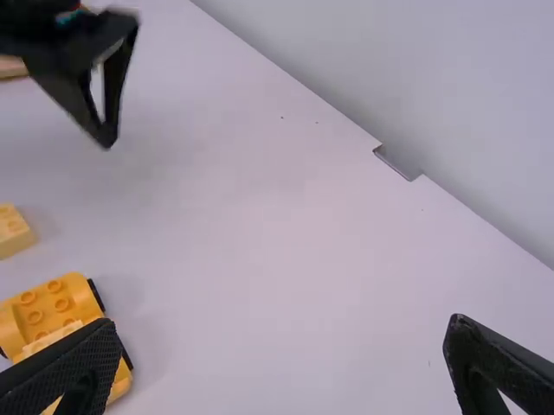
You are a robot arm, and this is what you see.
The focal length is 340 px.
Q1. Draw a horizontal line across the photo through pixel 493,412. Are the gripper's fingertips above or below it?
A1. above

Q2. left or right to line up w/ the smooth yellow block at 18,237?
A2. left

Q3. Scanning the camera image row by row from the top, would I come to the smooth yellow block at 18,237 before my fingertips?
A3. yes

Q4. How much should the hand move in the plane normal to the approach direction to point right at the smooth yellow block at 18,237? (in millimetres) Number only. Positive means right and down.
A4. [-203, 59]

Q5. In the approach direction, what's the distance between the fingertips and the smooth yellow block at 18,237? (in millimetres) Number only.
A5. 154

